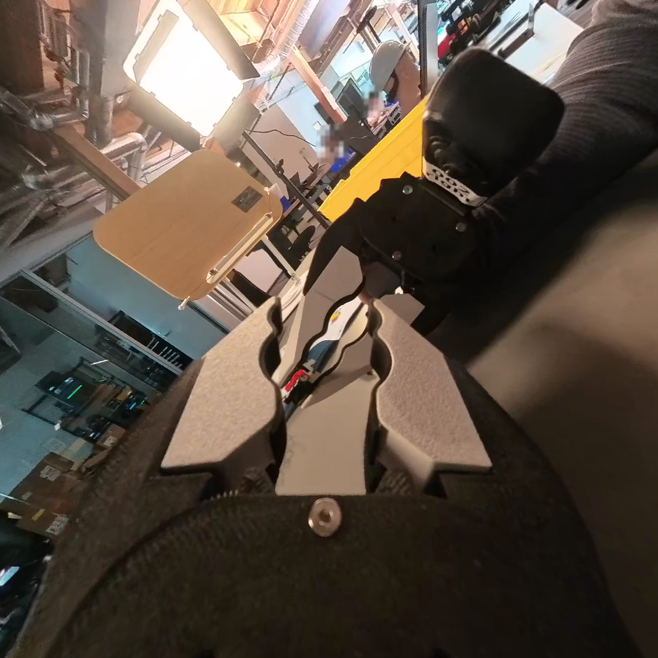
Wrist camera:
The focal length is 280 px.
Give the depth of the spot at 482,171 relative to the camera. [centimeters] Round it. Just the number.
11
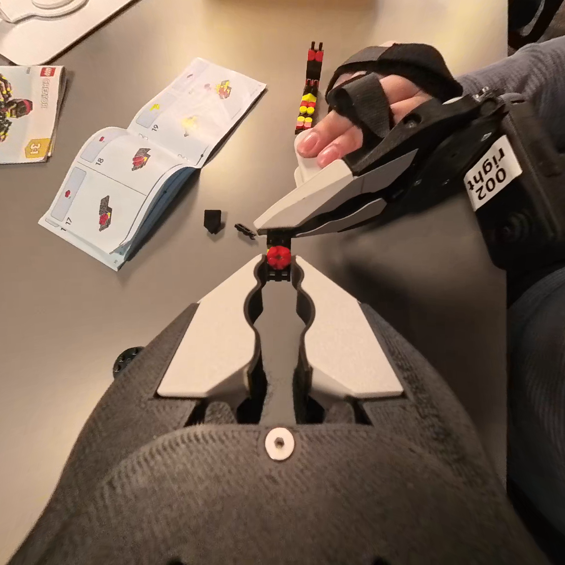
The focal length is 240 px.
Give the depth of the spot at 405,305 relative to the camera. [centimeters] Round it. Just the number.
21
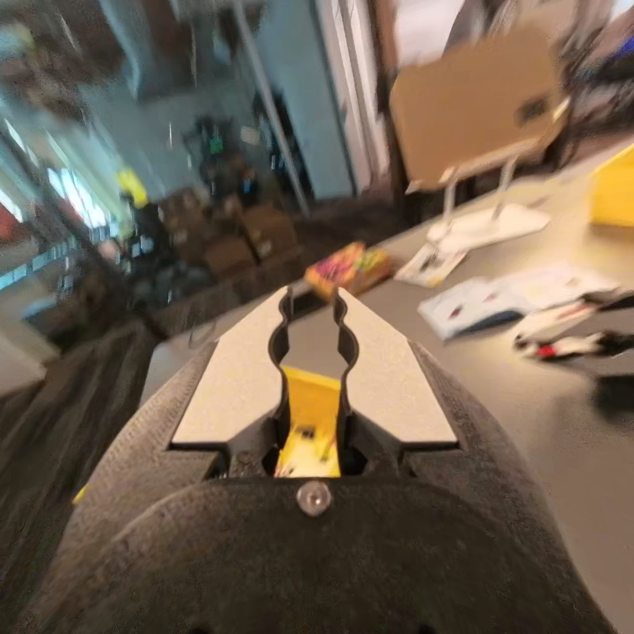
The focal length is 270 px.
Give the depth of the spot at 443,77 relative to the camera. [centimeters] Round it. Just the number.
53
